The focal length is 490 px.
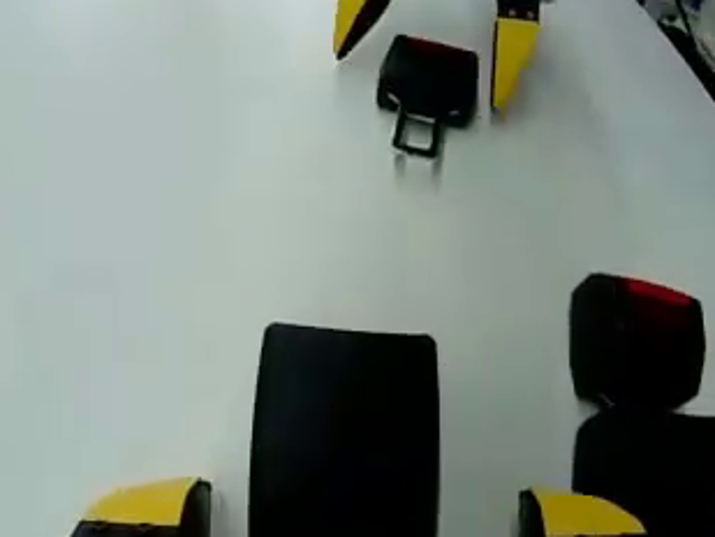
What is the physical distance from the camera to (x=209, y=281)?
17.8 centimetres

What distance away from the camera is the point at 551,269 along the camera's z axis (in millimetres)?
200

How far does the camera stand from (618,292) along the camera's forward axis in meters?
0.159

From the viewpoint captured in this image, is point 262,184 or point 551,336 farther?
point 262,184

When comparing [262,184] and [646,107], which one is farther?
[646,107]

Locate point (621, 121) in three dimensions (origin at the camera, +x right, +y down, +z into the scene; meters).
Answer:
(0.175, -0.096, 0.280)

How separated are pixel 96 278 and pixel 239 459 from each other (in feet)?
0.297

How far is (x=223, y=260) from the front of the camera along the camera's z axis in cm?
18.4

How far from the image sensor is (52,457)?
0.429ft

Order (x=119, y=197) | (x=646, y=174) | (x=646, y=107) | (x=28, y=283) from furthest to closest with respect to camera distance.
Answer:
(x=646, y=107)
(x=646, y=174)
(x=119, y=197)
(x=28, y=283)

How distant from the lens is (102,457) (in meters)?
0.135

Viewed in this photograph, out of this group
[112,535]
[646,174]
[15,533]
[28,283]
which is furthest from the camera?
[646,174]

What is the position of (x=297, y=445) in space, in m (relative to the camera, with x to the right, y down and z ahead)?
(-0.016, 0.047, 0.123)

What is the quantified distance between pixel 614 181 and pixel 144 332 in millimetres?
243

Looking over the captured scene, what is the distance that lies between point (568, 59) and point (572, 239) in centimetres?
19.0

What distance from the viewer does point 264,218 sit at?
198 mm

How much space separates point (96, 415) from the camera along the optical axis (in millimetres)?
142

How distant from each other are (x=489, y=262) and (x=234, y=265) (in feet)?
0.337

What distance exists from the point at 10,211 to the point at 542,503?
235 millimetres

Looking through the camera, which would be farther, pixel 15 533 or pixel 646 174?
pixel 646 174

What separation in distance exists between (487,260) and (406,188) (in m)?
0.049

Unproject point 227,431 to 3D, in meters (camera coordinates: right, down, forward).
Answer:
(-0.041, 0.052, 0.147)

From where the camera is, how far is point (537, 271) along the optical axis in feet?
0.651
